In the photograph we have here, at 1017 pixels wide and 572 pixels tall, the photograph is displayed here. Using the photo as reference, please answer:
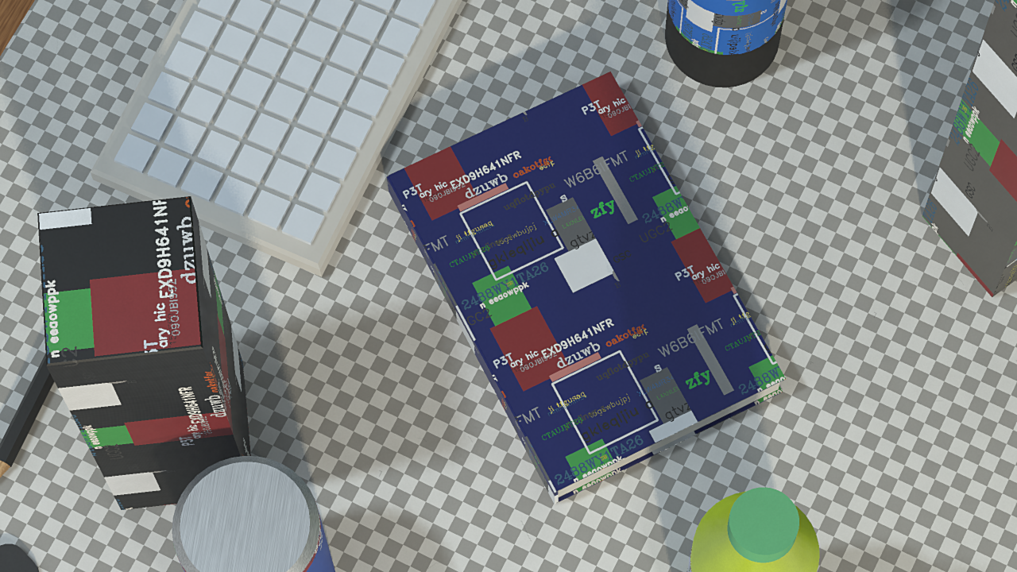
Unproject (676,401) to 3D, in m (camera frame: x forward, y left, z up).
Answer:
(1.369, -0.082, -0.057)

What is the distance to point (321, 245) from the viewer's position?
1408 millimetres

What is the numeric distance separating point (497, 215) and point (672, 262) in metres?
0.091

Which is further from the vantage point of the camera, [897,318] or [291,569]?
[897,318]

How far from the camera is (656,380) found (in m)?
1.373

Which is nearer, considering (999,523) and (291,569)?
(291,569)

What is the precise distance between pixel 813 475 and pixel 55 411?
37.7cm

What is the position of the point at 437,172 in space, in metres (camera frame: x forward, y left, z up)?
(1.413, 0.036, 0.057)

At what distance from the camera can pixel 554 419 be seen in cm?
136.7

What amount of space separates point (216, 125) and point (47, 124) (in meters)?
0.092

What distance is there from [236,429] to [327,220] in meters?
0.150

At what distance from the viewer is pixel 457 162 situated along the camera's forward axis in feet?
4.643

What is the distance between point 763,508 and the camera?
1199mm

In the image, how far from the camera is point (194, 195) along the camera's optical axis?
1417 mm

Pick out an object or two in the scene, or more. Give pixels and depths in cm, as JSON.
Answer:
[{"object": "book", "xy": [584, 286], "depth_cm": 139.1}]

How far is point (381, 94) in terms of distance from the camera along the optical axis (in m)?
1.434

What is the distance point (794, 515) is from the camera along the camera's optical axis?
47.14 inches
